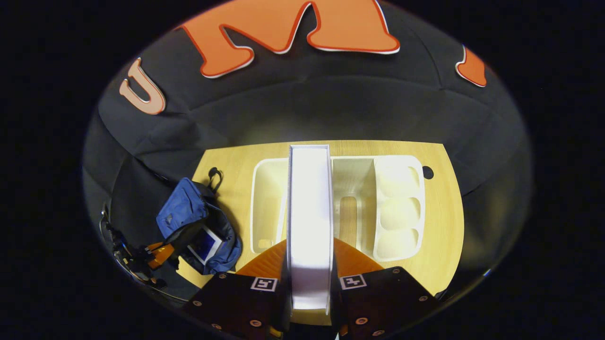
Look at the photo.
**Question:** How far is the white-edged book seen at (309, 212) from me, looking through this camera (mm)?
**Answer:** 103 mm

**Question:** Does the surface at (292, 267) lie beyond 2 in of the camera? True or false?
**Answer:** true

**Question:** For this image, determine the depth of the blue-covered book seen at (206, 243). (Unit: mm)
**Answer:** 375 mm

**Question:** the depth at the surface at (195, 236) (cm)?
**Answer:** 37.9 cm

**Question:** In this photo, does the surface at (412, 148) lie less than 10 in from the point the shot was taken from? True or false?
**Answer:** false

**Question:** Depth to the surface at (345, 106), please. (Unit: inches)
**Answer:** 11.9 in

